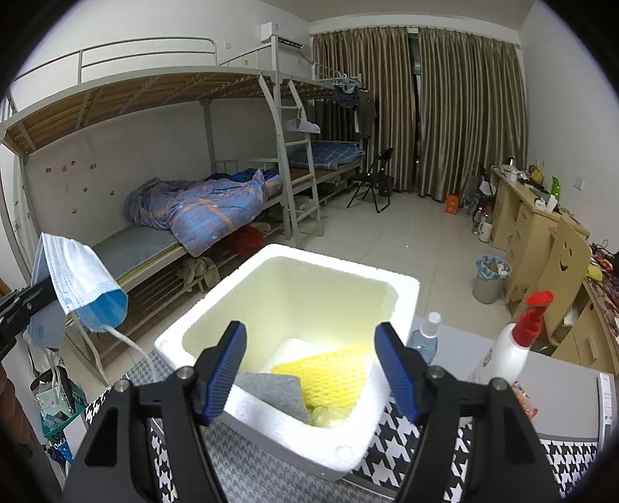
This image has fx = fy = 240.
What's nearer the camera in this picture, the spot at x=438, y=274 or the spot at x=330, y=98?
the spot at x=438, y=274
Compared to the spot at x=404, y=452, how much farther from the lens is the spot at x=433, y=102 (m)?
2.21 metres
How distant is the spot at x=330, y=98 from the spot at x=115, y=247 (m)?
3.58 metres
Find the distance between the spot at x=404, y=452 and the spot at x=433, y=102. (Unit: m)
3.67 metres
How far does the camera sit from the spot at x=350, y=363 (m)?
0.23 metres
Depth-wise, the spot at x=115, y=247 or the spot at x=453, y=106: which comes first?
the spot at x=115, y=247
